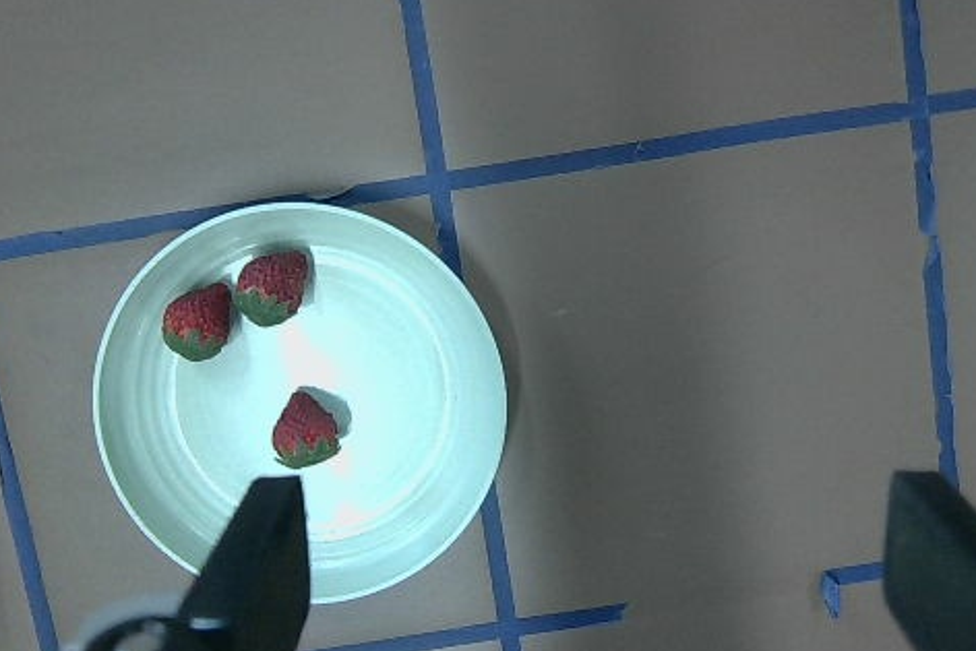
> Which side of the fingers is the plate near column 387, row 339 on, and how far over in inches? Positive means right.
-3.4
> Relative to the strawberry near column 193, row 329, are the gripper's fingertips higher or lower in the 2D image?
lower
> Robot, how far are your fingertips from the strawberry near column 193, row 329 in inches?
13.3
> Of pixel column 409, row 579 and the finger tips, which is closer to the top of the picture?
the finger tips
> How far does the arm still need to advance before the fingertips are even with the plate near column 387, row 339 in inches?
12.4
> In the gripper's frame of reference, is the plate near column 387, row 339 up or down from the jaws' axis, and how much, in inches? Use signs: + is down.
2.5
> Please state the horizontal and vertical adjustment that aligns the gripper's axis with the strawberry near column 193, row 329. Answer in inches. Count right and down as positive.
-6.8, 2.0
